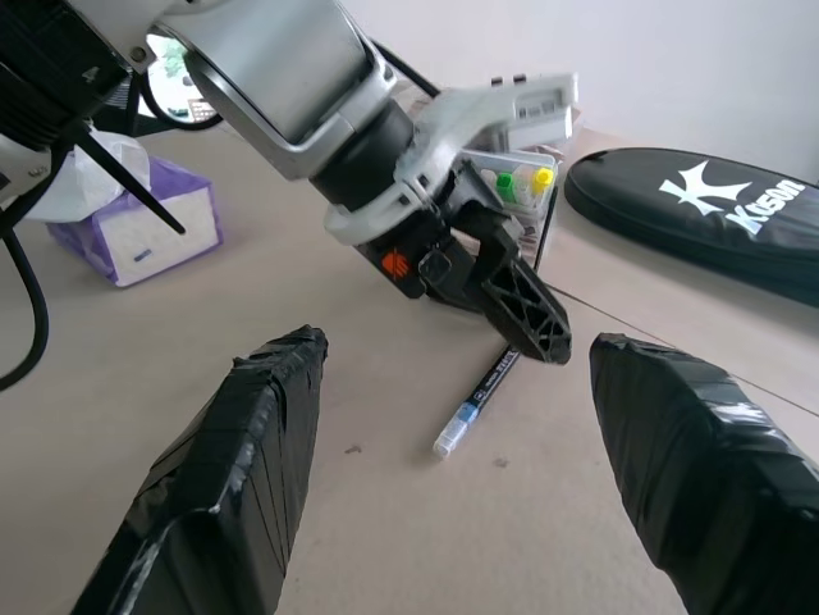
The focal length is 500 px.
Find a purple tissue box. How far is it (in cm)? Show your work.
Pixel: (123, 240)
Edge pixels: (90, 262), (212, 185)
Size in pixels = √((212 − 90)² + (262 − 185)²) = 144 px
True size ≈ 10.1 cm
Depth = focal length × true size / size in pixels = 500 × 10.1 / 144 = 35.1 cm
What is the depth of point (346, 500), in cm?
22.2
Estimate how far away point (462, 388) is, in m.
0.280
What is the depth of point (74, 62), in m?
0.169
